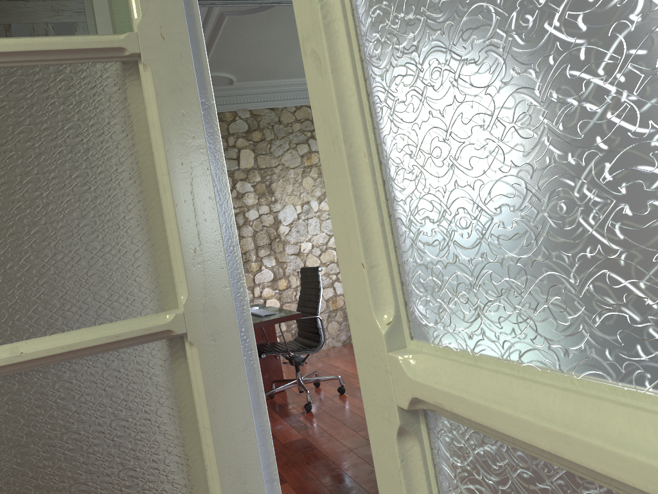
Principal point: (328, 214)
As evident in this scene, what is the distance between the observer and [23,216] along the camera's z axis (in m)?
0.81

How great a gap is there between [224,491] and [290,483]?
238 centimetres

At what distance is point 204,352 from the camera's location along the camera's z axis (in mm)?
861

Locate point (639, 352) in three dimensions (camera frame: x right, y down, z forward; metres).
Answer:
(0.10, 0.05, 0.19)

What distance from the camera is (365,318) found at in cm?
36

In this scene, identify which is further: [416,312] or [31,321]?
[31,321]

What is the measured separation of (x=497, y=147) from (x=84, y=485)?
0.81 meters

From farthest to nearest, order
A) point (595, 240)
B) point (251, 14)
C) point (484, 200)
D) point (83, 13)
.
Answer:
point (251, 14), point (83, 13), point (484, 200), point (595, 240)

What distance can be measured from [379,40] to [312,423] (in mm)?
3904

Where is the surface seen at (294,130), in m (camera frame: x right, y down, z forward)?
(-0.39, -0.97, 6.51)

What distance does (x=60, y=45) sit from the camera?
83 centimetres

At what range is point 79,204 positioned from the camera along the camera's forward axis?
0.83m

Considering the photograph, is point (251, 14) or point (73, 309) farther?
point (251, 14)

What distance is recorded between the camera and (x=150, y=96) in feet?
2.88

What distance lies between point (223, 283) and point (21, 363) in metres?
0.30

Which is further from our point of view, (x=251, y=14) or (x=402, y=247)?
(x=251, y=14)

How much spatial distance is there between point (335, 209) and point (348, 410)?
393cm

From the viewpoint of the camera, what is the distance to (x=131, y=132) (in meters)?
0.87

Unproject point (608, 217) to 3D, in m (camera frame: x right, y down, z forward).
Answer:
(0.09, 0.00, 0.19)

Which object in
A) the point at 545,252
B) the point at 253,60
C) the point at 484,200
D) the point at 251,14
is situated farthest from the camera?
the point at 253,60

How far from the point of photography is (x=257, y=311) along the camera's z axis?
15.2ft

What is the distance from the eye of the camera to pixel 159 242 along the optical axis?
34.2 inches

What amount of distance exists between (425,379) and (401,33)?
18 centimetres
